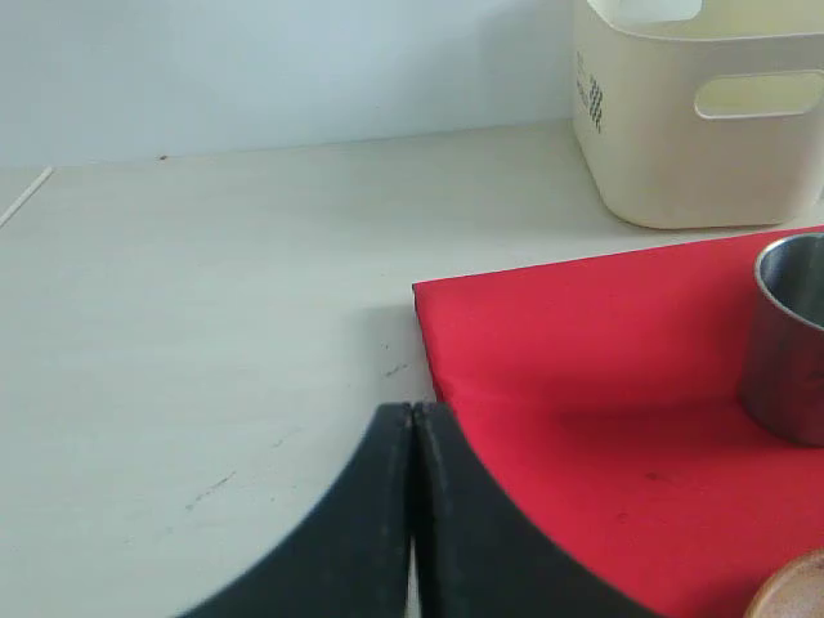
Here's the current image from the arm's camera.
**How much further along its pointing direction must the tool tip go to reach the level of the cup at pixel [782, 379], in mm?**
159 mm

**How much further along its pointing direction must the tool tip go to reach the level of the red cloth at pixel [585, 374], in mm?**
208 mm

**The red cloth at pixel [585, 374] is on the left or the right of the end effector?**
Right

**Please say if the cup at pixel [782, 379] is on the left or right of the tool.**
Right

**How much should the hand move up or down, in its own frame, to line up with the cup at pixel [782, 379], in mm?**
Down by 74 mm

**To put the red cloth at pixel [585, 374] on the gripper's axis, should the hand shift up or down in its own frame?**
Down

